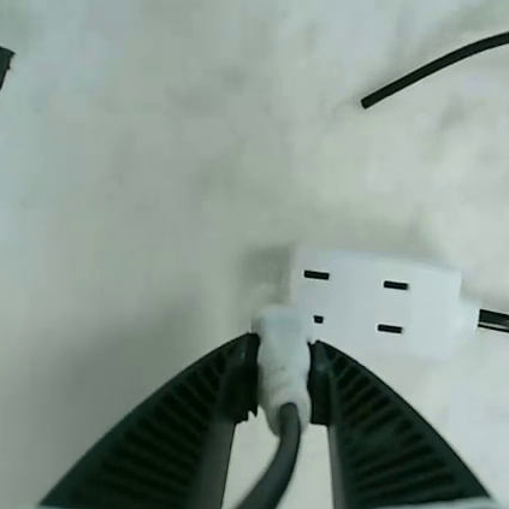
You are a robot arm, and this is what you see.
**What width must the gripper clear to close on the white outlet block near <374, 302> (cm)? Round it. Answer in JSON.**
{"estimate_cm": 3}

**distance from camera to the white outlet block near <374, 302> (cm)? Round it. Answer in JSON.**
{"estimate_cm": 16}

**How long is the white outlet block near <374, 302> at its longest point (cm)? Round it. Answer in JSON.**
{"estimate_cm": 6}

